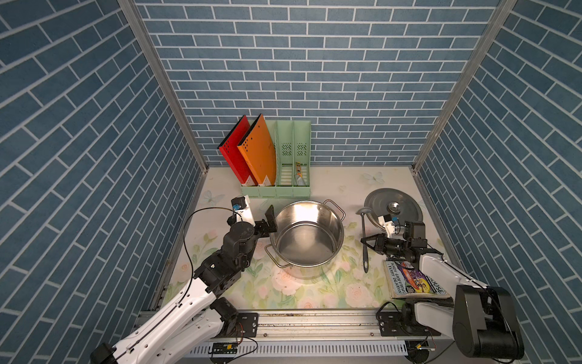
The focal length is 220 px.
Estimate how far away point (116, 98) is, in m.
0.672
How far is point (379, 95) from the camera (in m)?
0.954
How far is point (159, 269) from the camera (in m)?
0.886
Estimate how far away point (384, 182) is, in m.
1.174
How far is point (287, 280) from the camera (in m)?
0.849
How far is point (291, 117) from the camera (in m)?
1.037
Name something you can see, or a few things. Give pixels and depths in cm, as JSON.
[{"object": "orange folder", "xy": [257, 148], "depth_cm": 90.9}, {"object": "green file organizer", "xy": [292, 140], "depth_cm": 110.6}, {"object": "red folder", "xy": [229, 146], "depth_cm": 90.6}, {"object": "small item in organizer", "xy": [300, 180], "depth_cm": 114.7}]
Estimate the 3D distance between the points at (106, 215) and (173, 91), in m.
0.559
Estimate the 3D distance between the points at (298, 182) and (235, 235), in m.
0.652
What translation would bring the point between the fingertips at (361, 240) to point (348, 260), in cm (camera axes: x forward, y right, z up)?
3.9, -4.3, -9.2
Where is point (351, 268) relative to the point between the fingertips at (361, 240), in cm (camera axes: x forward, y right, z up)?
1.4, -3.5, -11.6
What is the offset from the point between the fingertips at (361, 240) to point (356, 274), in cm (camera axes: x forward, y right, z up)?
0.6, -1.7, -13.3
